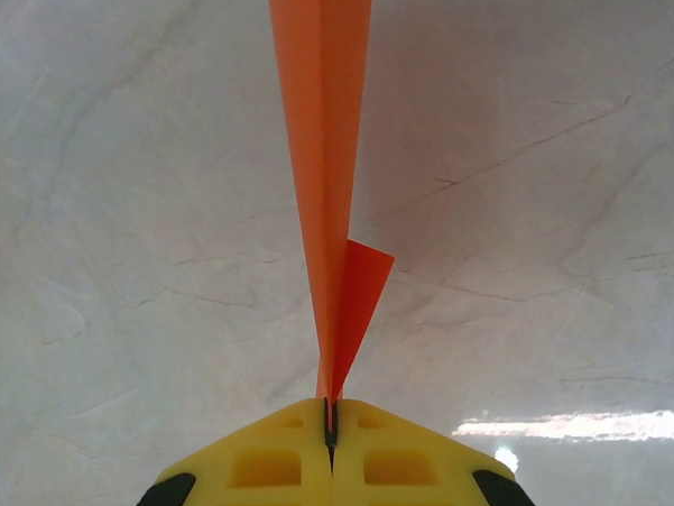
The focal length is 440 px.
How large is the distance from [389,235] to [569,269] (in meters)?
0.068

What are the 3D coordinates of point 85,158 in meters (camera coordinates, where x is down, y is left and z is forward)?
(-0.057, 0.153, 0.264)

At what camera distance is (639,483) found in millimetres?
154

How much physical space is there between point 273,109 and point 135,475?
0.814 feet

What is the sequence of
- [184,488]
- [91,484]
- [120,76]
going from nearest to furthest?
[184,488]
[120,76]
[91,484]

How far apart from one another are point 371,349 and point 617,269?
9.8 centimetres

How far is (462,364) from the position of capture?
0.177 meters

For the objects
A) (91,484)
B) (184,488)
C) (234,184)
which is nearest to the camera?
(184,488)

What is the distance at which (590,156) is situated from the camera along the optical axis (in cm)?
14.9

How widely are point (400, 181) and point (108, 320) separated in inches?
8.17

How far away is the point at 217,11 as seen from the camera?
0.684 feet

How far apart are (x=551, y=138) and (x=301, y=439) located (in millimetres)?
134

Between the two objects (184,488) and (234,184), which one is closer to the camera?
(184,488)

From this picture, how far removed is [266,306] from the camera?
0.217 m

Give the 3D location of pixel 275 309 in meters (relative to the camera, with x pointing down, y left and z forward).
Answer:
(0.027, 0.030, 0.215)

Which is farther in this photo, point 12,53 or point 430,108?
point 12,53

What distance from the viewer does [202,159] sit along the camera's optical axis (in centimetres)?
22.4

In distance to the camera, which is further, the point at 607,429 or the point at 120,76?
the point at 120,76

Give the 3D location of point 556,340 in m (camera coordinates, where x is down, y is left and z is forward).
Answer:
(0.032, -0.080, 0.160)

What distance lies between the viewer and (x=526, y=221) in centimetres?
16.0

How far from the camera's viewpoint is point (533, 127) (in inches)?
6.12

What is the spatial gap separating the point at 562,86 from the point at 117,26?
0.227 meters

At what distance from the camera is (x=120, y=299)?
0.265 meters
